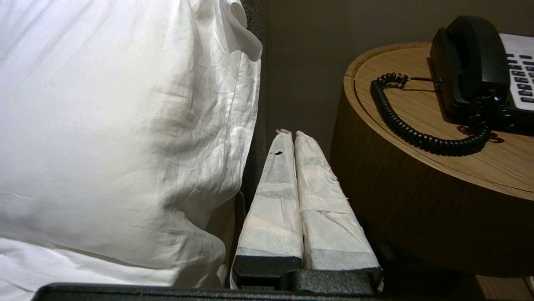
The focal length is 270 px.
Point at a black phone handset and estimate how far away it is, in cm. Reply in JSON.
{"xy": [468, 53], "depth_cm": 36.3}
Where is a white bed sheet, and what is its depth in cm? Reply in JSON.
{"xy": [130, 73], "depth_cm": 27.5}
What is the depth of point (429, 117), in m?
0.366
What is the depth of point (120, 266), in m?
0.229
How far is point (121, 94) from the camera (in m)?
0.260
